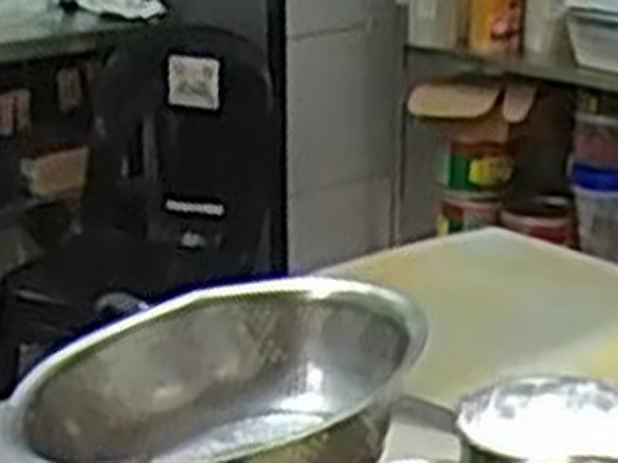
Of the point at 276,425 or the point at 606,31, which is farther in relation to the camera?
the point at 606,31

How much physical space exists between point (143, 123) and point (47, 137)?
0.170 metres

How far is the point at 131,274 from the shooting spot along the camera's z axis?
2.763 m

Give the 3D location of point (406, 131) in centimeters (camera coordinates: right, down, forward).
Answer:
(17.8, -18.2, 276.4)

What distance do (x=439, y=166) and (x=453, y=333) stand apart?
4.442 feet

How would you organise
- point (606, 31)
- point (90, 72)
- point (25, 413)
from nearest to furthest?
point (25, 413)
point (606, 31)
point (90, 72)

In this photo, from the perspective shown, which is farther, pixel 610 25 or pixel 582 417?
pixel 610 25

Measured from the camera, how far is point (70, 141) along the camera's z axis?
107.48 inches

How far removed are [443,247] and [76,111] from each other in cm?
144.3

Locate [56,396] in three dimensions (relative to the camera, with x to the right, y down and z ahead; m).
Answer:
(-0.157, 0.103, 0.960)

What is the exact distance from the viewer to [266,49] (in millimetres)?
2726

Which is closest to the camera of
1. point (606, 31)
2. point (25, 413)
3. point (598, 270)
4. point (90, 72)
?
point (25, 413)

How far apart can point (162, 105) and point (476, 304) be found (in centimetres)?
139.2

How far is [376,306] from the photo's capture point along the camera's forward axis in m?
1.019

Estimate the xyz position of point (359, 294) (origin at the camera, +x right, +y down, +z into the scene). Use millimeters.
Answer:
(34, 43, 1027)

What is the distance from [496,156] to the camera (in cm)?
272.8

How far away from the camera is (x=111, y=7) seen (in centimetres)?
281.7

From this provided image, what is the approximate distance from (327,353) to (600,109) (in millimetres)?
1576

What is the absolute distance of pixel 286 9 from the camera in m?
2.678

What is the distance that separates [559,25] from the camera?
255.3 centimetres

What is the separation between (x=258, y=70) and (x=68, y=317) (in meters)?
0.537

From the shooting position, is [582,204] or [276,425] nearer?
[276,425]

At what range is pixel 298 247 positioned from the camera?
281.6 cm
